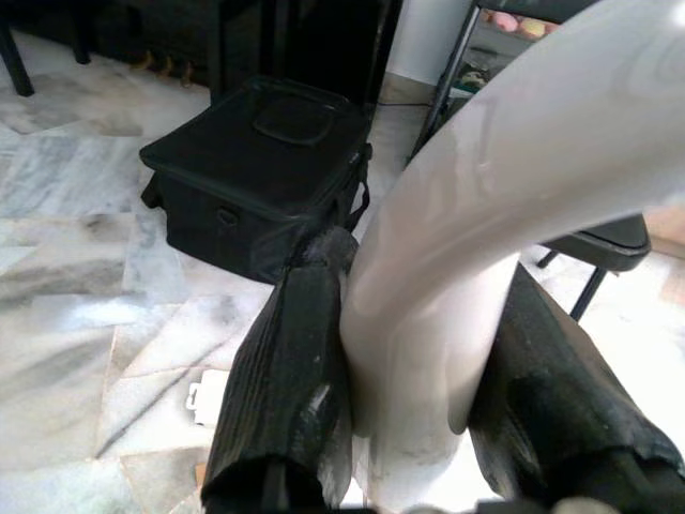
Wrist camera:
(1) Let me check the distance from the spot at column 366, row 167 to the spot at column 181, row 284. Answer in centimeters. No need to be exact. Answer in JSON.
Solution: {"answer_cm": 49}
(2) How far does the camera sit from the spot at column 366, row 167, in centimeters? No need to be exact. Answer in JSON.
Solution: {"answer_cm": 100}
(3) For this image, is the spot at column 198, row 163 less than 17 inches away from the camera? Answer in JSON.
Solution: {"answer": false}
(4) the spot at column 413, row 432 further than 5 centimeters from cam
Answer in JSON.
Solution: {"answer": true}
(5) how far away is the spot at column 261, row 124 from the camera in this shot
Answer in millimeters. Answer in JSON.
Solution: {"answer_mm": 946}
